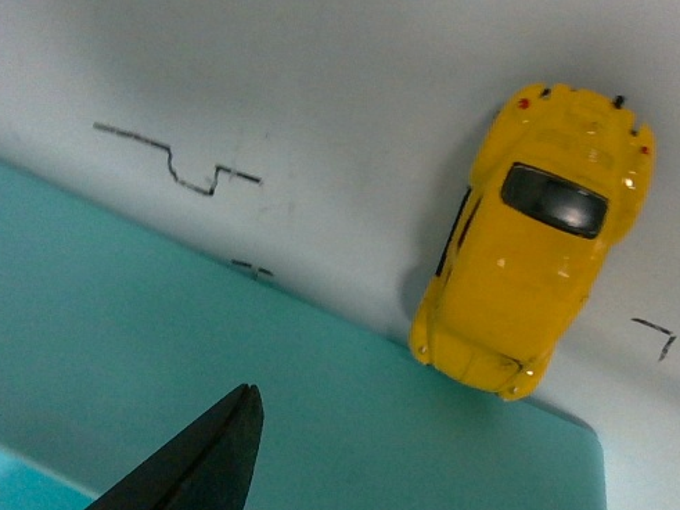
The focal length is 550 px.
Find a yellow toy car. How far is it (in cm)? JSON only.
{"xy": [536, 244], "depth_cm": 14.1}
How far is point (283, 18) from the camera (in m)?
0.17
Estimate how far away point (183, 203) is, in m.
0.22
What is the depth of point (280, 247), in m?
0.22
